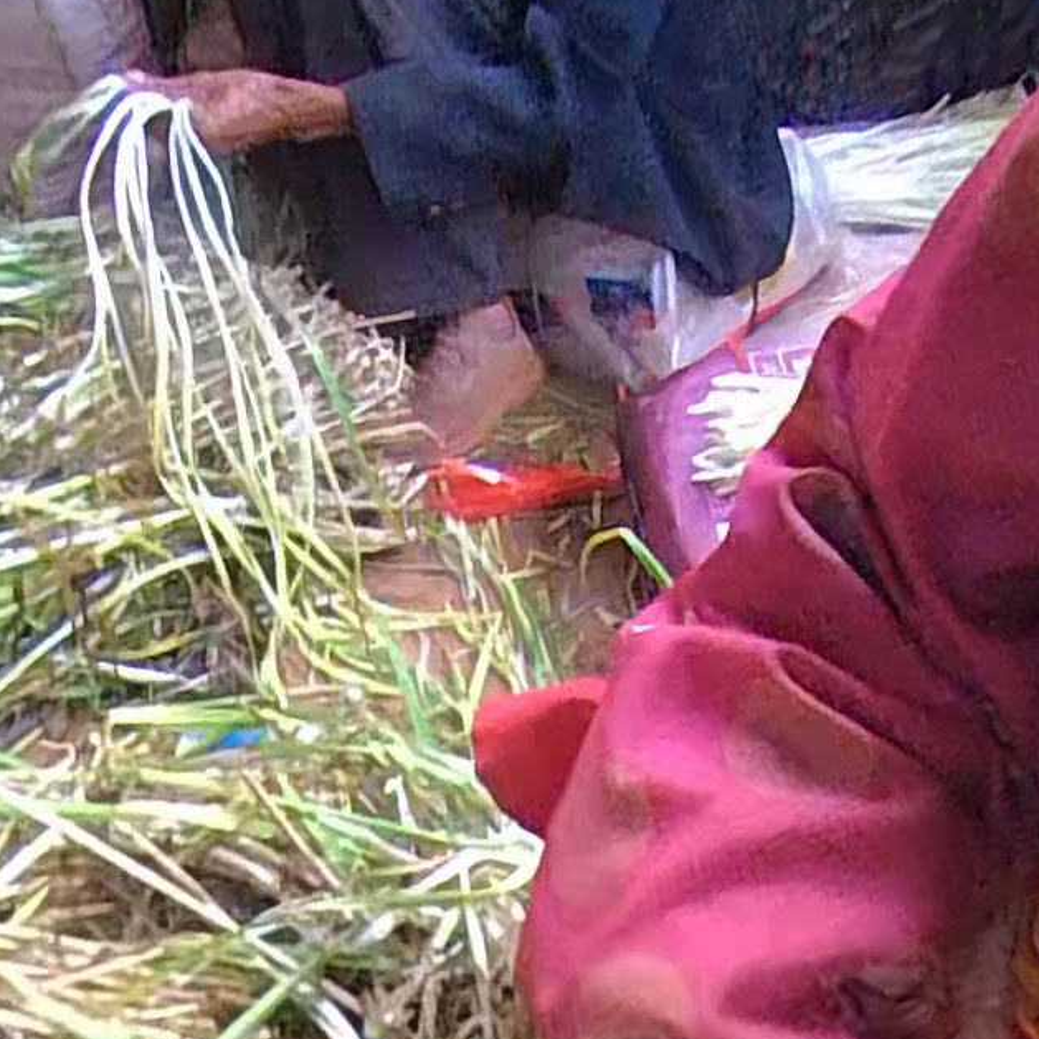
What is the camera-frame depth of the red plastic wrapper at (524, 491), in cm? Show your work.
Opposite edges: (426, 474), (621, 484)
Physical size across the line of sight ≈ 18.3 cm
Size in pixels = √((621 - 426)² + (484 - 474)²) = 195 px
Focal length ≈ 1150 px
Distance from the camera = focal length × physical size / size in pixels = 1150 × 18.3 / 195 = 107.9 cm
